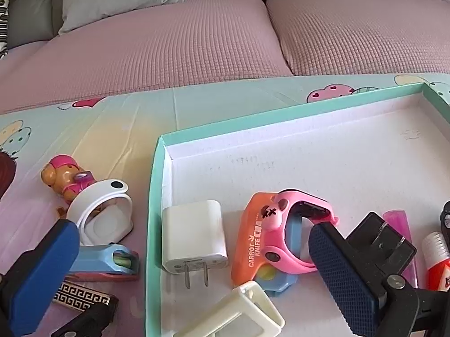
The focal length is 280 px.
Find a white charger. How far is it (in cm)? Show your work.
Pixel: (194, 236)
Edge pixels: (161, 249), (225, 240)
Size in the image = √((225 - 161)² + (249 - 240)²) = 65 px
Real size ≈ 4.1 cm
Depth = focal length × real size / size in the image = 280 × 4.1 / 65 = 17.7 cm
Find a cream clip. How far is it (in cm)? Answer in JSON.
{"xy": [231, 331], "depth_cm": 14.0}
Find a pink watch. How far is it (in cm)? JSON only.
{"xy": [294, 235], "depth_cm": 15.9}
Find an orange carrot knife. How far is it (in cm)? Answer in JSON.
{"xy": [254, 239], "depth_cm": 16.2}
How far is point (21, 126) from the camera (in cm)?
38.2
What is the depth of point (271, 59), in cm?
41.8
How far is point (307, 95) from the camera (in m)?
0.287
